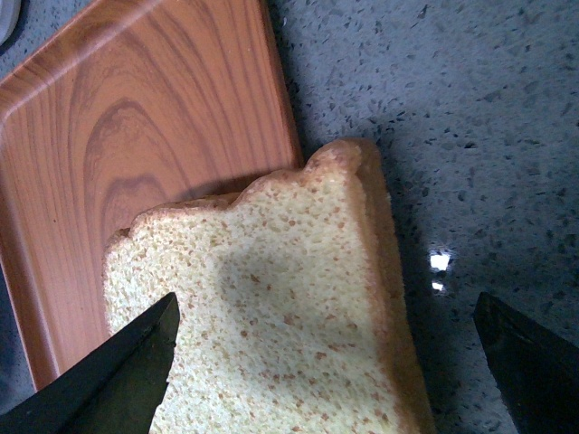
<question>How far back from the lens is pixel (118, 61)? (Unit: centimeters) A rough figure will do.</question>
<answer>It's roughly 16 cm from the lens.</answer>
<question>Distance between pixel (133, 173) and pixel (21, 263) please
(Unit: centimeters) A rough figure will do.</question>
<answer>It's about 13 cm.</answer>
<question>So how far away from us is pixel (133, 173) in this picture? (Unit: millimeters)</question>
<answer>170 mm from the camera.</answer>
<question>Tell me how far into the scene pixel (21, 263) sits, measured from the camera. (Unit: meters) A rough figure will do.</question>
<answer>It's about 0.23 m away.</answer>
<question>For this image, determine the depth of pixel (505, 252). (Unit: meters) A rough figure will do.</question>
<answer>It's about 0.10 m away.</answer>
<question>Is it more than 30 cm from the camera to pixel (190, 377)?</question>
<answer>No.</answer>
